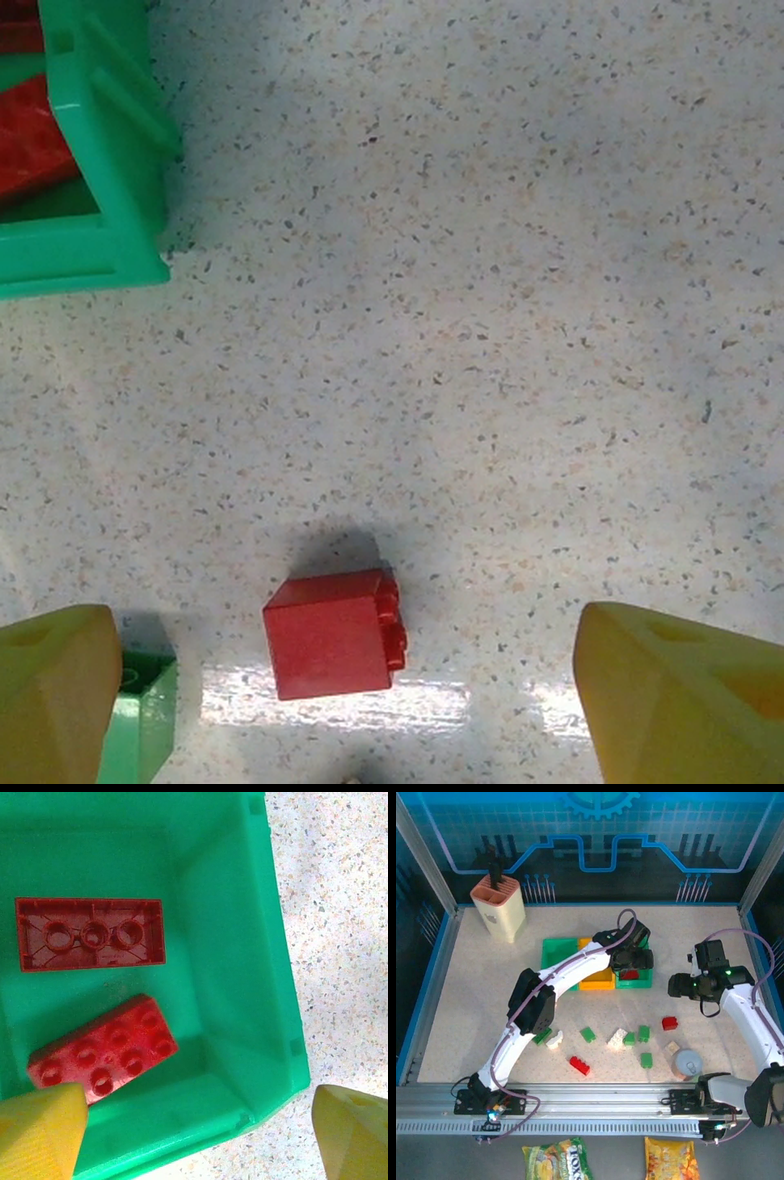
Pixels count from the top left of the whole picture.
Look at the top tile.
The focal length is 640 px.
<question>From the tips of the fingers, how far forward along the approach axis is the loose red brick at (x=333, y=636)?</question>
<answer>approximately 85 millimeters</answer>
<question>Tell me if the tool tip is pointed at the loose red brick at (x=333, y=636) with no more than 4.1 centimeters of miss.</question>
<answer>no</answer>
